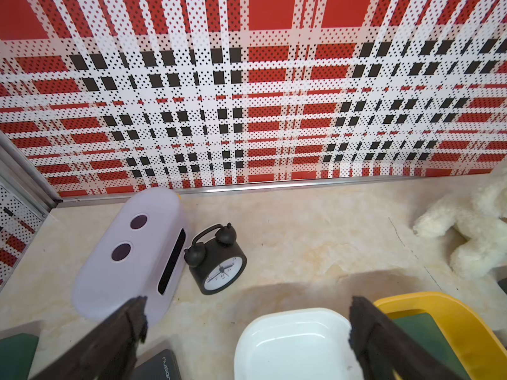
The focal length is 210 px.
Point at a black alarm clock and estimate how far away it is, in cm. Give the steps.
Pixel: (215, 259)
Endpoints: (190, 271), (239, 247)
Size in the image = √((239 − 190)² + (271 − 247)²) = 55 px
True size ≈ 8.2 cm
Depth = focal length × true size / size in the image = 210 × 8.2 / 55 = 31.3 cm
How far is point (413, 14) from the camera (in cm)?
33.6
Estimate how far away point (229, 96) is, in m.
0.406
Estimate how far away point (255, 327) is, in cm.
28.2
